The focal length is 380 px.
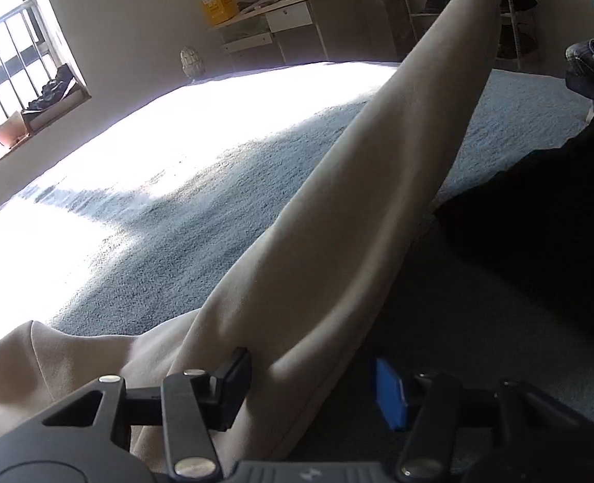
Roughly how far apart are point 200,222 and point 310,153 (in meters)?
0.119

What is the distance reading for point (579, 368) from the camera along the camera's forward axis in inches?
4.30

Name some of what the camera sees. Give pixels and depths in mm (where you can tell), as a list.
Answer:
- desk (296, 16): 1394 mm
- grey-blue blanket (202, 201): 346 mm
- black garment (589, 222)
- beige garment (332, 222): 144 mm

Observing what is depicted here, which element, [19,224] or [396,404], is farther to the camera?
[19,224]

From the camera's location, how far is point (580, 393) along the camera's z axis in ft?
0.335

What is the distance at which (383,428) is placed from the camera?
12.6cm

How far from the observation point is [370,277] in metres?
0.139

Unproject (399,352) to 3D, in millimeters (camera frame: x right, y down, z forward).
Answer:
(43, 47, 153)

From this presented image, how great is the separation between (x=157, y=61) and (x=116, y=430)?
79.68 inches

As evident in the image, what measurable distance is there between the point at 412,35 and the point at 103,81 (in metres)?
1.460

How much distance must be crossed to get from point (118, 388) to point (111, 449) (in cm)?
2.5

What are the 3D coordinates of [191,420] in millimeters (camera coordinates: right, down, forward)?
(-23, 38, 73)

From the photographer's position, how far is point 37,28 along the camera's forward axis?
1.850 metres

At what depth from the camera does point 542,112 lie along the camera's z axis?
301mm

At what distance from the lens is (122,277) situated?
0.290m

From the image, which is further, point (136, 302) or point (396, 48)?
point (396, 48)

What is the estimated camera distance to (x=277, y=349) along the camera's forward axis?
0.138 metres
